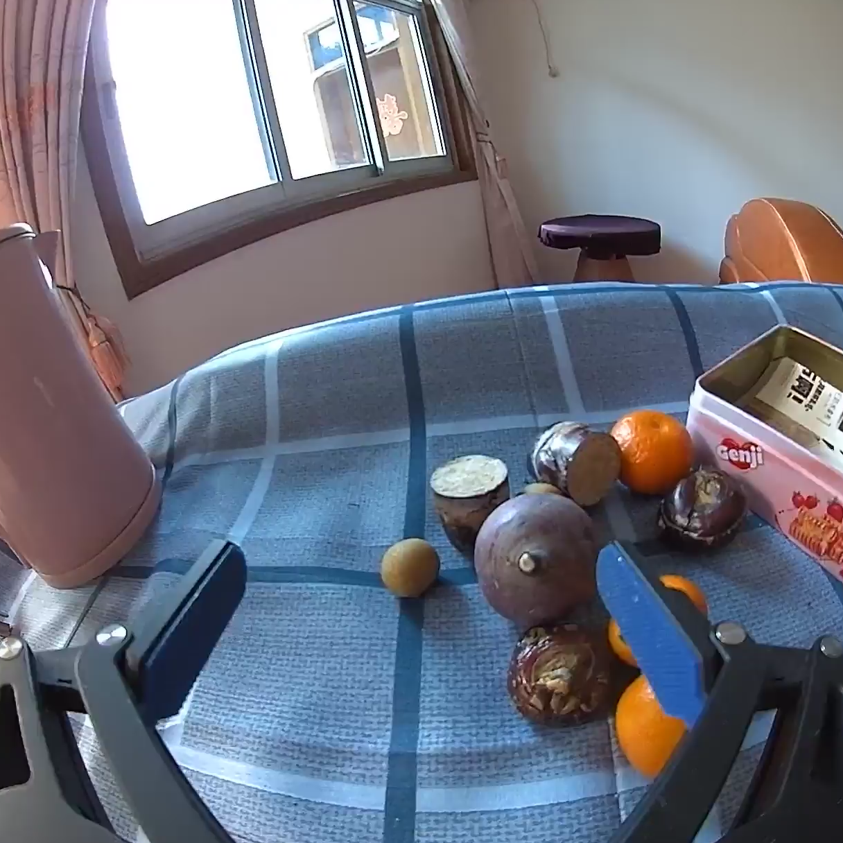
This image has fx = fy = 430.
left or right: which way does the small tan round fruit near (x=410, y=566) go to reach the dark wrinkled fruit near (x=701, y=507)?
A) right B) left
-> A
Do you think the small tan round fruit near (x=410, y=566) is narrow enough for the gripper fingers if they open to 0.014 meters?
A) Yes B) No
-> B
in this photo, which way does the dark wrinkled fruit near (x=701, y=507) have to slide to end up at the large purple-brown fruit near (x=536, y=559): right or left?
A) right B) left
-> B
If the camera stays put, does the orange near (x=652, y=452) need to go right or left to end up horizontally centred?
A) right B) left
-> B
